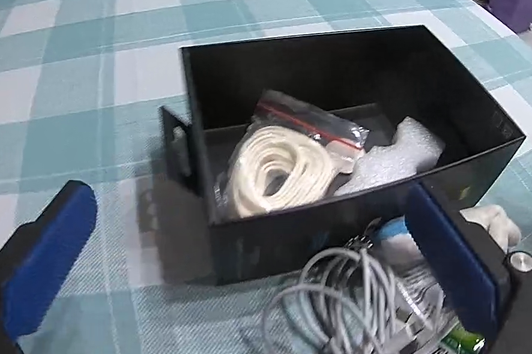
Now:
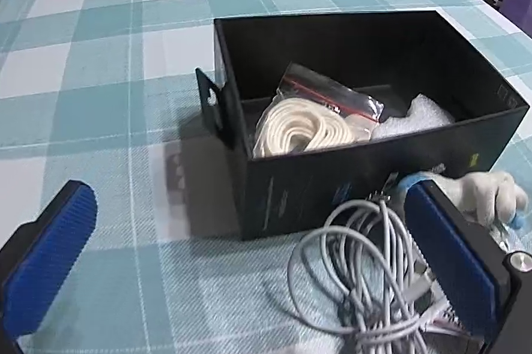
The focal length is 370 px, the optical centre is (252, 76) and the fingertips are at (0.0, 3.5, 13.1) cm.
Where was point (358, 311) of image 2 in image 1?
out of view
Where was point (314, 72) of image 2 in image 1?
[292, 98]
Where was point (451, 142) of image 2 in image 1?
[438, 184]
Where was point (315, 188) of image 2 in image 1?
[291, 235]
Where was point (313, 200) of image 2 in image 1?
[290, 246]
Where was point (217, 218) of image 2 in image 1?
[191, 262]
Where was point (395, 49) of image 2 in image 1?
[380, 68]
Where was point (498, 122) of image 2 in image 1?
[490, 157]
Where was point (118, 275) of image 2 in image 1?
[92, 320]
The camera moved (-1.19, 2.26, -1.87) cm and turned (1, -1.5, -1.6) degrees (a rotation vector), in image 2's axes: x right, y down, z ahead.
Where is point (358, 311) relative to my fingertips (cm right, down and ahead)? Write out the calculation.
Match in image 1: out of view, so can't triangulate
Depth by eye ≈ 14.8 cm
Right of the camera ≈ 5.2 cm
Down from the camera ≈ 11.5 cm
From the fingertips = (right, down, depth) − fingertips = (5.2, 11.5, 14.8) − (0.0, 3.5, 13.1) = (5.2, 8.0, 1.7) cm
Is that point where the fingertips would close? no
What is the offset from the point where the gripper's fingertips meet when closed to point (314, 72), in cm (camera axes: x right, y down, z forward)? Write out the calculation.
Match in image 1: (292, 98)
Lens distortion: small
With the camera's turn undone = (292, 98) rotated by (-1, 1.5, 1.6) degrees = (301, 106)
Disparity in y = 106 − 72 = 34 px
Pixels from centre = 106 − 76 = 30 px
Depth = (focal length × move down − pixels from centre × move ahead) / disparity = (370 × 2.26 − 30 × (-1.87)) / 34 = (836.2 − (-56.1)) / 34 = 892.3 / 34 = 26.2 cm
Right of the camera = (x − centre x) × depth / focal length = (314 − 252) × 26.2 / 370 = 4.4 cm
Down from the camera = (y − centre y) × depth / focal length = (72 − 76) × 26.2 / 370 = -0.3 cm
From the fingertips = (right, down, depth) − fingertips = (4.4, -0.3, 26.2) − (0.0, 3.5, 13.1) = (4.4, -3.8, 13.1) cm
Is that point where the fingertips would close? no
